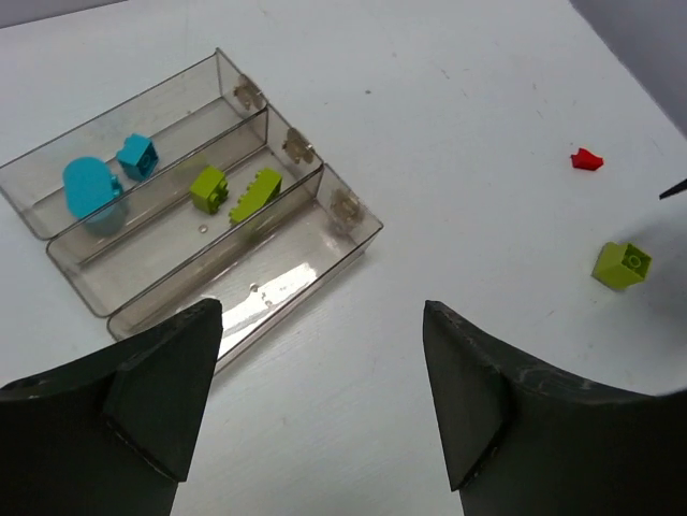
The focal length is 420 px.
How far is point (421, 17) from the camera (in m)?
0.559
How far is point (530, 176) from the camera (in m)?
0.506
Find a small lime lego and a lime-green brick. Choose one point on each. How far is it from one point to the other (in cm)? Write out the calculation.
Small lime lego: pixel (265, 187), depth: about 40.0 cm
Lime-green brick: pixel (620, 268), depth: about 43.9 cm
Offset across the image: about 37.4 cm
Depth offset = 43.9 - 40.0 = 3.9 cm
Total distance = sqrt(offset across the image^2 + depth offset^2) = sqrt(37.4^2 + 3.9^2) = 37.6 cm
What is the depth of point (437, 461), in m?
0.381
